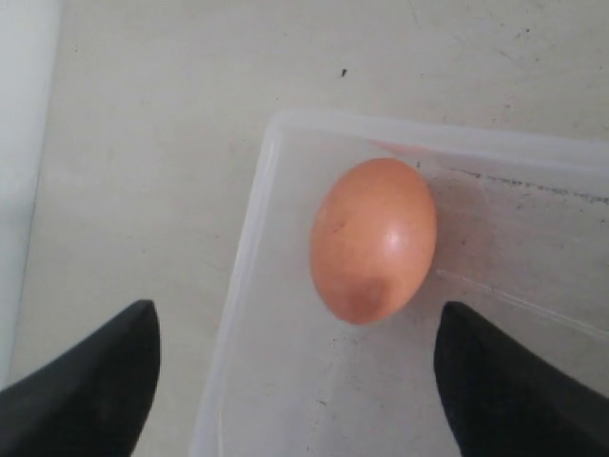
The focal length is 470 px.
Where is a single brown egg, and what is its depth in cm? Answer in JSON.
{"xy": [373, 239], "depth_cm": 14.0}
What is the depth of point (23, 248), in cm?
55.1
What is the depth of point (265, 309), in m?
0.24
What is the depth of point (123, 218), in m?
0.38
